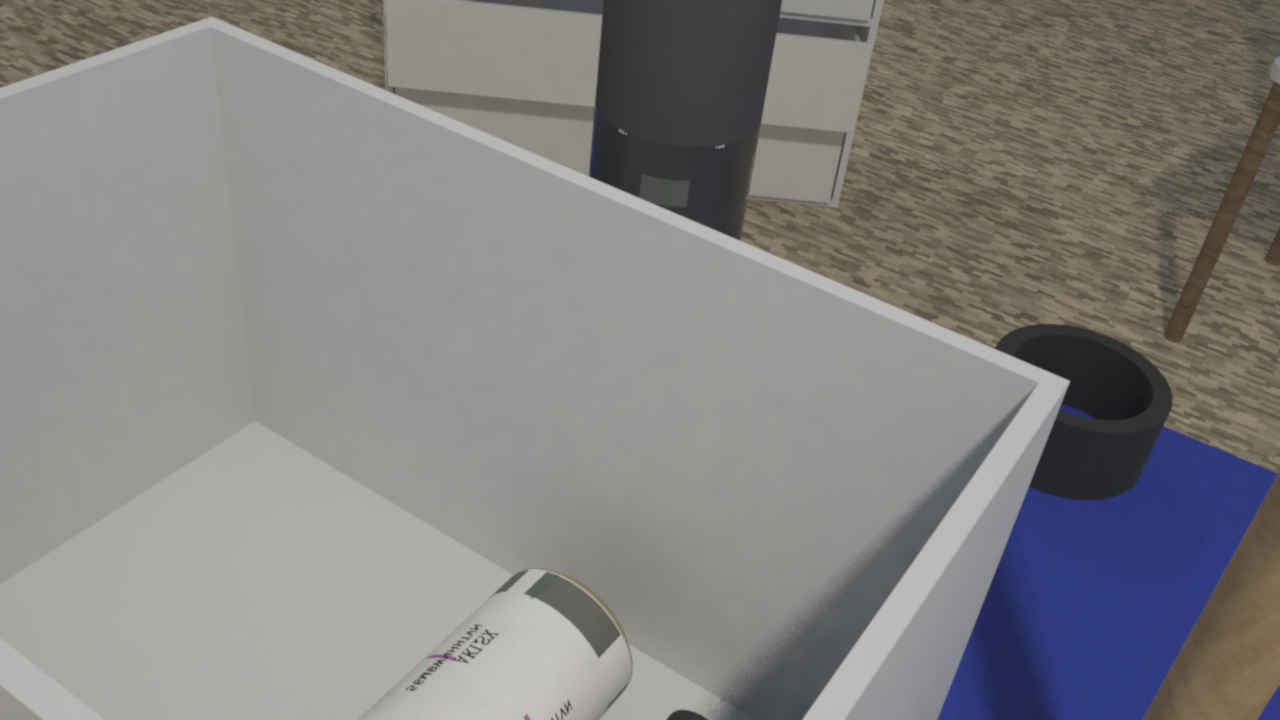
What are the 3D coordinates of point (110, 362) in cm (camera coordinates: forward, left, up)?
(55.3, 23.5, -0.1)

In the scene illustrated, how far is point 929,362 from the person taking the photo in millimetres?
398

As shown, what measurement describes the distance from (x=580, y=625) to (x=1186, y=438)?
422 mm

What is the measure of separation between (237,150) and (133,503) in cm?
18.0

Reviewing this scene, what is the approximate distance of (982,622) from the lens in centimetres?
59.6

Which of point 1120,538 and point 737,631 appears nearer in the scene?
point 737,631

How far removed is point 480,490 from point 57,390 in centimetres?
18.6

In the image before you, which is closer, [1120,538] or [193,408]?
[193,408]

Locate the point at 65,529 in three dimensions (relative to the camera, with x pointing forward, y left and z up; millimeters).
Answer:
(571, 263, -78)

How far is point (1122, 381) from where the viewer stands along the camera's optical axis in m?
0.708

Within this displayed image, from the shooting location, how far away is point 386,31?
2.010 metres

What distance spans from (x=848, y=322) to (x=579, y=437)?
146 mm

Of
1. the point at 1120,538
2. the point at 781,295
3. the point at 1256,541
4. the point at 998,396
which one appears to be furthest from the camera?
the point at 1120,538

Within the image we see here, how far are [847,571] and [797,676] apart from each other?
6.7cm

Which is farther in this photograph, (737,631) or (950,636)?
(737,631)

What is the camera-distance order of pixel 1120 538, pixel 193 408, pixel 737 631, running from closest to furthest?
1. pixel 737 631
2. pixel 193 408
3. pixel 1120 538

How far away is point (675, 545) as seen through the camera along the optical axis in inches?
20.08

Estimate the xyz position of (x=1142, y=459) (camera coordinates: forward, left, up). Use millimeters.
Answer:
(670, -270, -54)

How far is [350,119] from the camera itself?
0.500 meters

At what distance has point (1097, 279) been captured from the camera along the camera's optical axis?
2.083m

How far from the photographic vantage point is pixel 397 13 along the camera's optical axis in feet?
6.288

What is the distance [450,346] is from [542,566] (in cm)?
11.3

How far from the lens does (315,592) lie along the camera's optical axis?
0.566 metres
